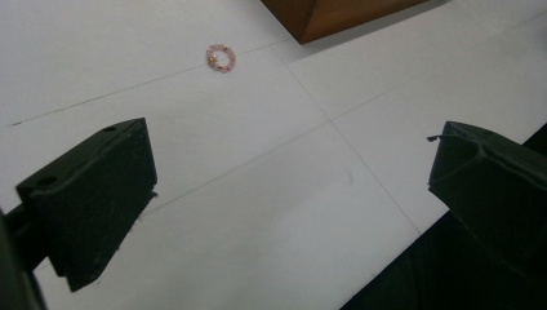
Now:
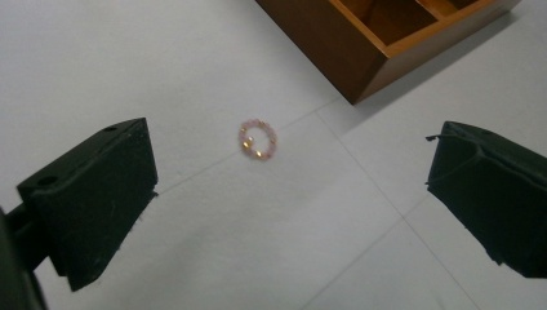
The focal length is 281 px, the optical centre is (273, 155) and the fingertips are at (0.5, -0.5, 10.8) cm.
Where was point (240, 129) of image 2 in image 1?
[208, 49]
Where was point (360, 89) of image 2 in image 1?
[304, 28]
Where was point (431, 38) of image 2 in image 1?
out of view
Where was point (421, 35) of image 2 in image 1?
out of view
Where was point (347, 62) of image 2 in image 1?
[294, 6]
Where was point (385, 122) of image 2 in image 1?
[326, 58]
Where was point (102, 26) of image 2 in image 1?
out of view
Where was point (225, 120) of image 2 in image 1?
[196, 43]
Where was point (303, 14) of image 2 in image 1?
out of view
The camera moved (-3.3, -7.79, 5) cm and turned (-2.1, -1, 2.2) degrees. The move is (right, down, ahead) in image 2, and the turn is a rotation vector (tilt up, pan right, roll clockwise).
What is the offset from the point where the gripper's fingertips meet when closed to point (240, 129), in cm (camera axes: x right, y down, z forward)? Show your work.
Same point in image 1: (208, 49)
Lens distortion: small
Without the rotation = (208, 49) rotated by (2.1, 1, -2.2) degrees = (208, 40)
Disparity in y = 40 - 129 = -89 px
Pixels from centre = 40 - 155 = -115 px
Depth = (focal length × move down - pixels from centre × move ahead) / disparity = (281 × (-7.79) - (-115) × 5) / (-89) = (-2188.99 - (-575)) / (-89) = -1613.99 / (-89) = 18.1 cm
Right of the camera = (x - centre x) × depth / focal length = (240 - 273) × 18.1 / 281 = -2.1 cm
Down from the camera = (y - centre y) × depth / focal length = (129 - 155) × 18.1 / 281 = -1.7 cm
From the fingertips = (right, down, depth) - fingertips = (-2.1, -1.7, 18.1) - (0.5, -0.5, 10.8) = (-2.6, -1.2, 7.3) cm
Would the fingertips close on that exact spot? no
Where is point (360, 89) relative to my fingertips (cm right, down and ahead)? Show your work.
Same point in image 1: (304, 28)
Lens distortion: small
Without the rotation = (304, 28) rotated by (2.1, 1, -2.2) degrees = (304, 14)
Disparity in y = 14 - 89 = -75 px
Pixels from centre = 14 - 155 = -141 px
Depth = (focal length × move down - pixels from centre × move ahead) / disparity = (281 × (-7.79) - (-141) × 5) / (-75) = (-2188.99 - (-705)) / (-75) = -1483.99 / (-75) = 19.8 cm
Right of the camera = (x - centre x) × depth / focal length = (360 - 273) × 19.8 / 281 = 6.1 cm
Down from the camera = (y - centre y) × depth / focal length = (89 - 155) × 19.8 / 281 = -4.7 cm
From the fingertips = (right, down, depth) - fingertips = (6.1, -4.7, 19.8) - (0.5, -0.5, 10.8) = (5.6, -4.2, 9.0) cm
Would the fingertips close on that exact spot? no
